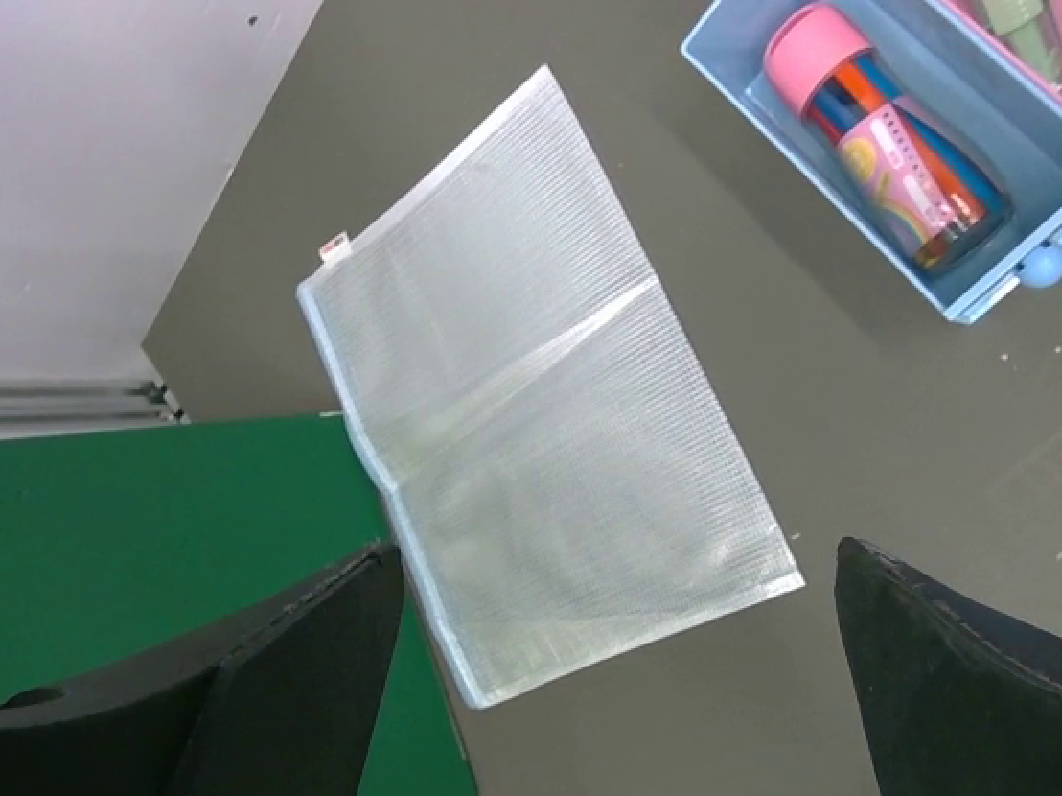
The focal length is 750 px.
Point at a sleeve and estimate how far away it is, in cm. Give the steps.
Position in the image: (543, 384)
Opposite edges: (423, 180), (636, 647)
Size in pixels = √((636 - 423)² + (647 - 180)²) = 513 px
Physical size ≈ 32.4 cm
Distance = focal length × physical size / size in pixels = 750 × 32.4 / 513 = 47.4 cm
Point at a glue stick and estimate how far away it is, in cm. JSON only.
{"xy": [878, 125], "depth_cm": 31.3}
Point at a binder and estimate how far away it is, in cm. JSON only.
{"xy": [160, 538], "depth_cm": 40.0}
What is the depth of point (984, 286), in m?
0.27
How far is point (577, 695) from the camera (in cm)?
46.3
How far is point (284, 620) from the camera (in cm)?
10.2
